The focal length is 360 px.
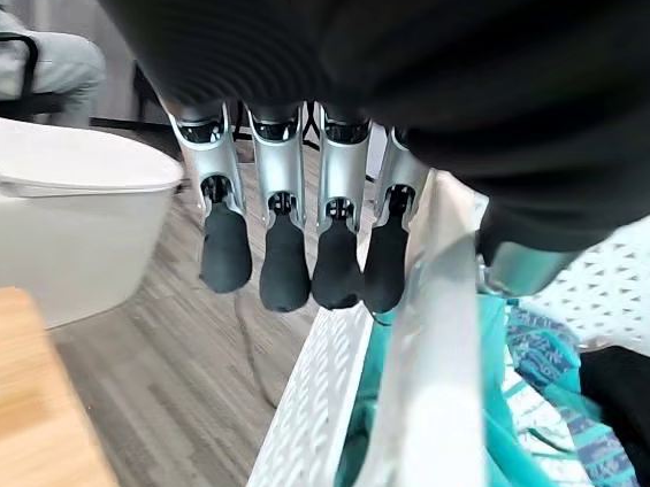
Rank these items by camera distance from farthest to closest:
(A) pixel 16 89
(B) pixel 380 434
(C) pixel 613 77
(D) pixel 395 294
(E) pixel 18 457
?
(A) pixel 16 89
(E) pixel 18 457
(D) pixel 395 294
(B) pixel 380 434
(C) pixel 613 77

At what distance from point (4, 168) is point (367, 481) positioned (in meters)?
0.79

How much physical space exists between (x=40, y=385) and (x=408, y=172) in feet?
1.12

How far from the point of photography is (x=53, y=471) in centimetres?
23.7

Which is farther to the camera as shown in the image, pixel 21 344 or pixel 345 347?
pixel 21 344

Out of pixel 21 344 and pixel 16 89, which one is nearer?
pixel 21 344

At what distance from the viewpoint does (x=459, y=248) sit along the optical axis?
0.09 m

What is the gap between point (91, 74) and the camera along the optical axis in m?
1.17

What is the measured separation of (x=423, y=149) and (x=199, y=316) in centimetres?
98.0

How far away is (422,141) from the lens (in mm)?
71

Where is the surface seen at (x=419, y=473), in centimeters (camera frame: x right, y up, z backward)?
(1.6, -3.9, -5.9)

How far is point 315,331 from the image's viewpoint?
0.18 metres

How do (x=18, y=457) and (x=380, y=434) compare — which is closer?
(x=380, y=434)

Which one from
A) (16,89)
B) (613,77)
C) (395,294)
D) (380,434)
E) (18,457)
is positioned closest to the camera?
(613,77)

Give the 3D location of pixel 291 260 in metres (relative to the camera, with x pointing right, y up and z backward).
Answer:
(-0.011, -0.006, -0.115)

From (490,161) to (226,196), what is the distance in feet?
0.26

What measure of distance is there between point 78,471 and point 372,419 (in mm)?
249

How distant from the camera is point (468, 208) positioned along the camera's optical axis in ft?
0.34

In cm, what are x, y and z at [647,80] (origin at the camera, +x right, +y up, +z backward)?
(4.2, 2.1, -4.8)

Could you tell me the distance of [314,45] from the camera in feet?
0.20

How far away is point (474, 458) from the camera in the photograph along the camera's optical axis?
5.9cm

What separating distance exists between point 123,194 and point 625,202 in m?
0.86

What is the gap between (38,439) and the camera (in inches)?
9.83
